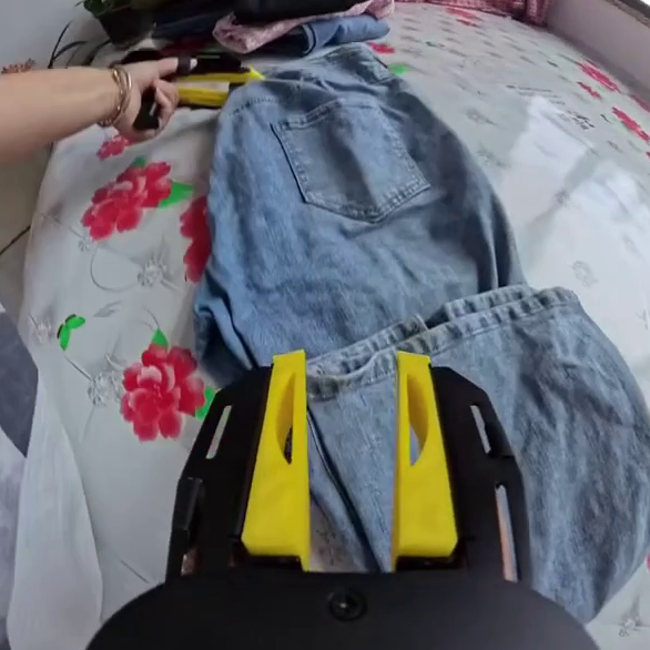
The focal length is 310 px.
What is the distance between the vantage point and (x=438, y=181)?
258 mm

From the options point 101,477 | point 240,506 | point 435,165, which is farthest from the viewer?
point 435,165

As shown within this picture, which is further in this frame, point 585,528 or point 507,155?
point 507,155

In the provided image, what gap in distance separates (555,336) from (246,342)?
0.225 m

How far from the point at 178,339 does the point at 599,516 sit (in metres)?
0.347

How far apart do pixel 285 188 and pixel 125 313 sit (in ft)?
0.579

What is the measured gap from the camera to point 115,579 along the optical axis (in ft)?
0.506

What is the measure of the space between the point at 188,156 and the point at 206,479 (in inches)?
14.95

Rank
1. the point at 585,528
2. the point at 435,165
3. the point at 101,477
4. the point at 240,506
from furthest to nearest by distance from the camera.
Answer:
the point at 435,165 > the point at 101,477 > the point at 585,528 > the point at 240,506

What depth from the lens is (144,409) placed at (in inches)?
8.25

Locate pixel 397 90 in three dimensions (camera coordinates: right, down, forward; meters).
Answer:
(0.079, -0.272, 0.300)

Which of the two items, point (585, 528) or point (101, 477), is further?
point (101, 477)

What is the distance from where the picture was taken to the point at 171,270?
26.0 centimetres

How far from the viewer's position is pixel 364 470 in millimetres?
176

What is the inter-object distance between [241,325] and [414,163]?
218 mm

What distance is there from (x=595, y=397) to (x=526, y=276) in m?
0.125

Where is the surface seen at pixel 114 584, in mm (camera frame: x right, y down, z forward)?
(-166, 190, 152)

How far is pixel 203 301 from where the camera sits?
219 mm

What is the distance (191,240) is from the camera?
0.273m

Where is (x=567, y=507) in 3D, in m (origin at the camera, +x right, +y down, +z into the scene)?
(0.165, 0.118, 0.147)

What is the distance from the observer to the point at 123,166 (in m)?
0.336

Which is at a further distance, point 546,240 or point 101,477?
point 546,240

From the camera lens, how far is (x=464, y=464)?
0.068 m
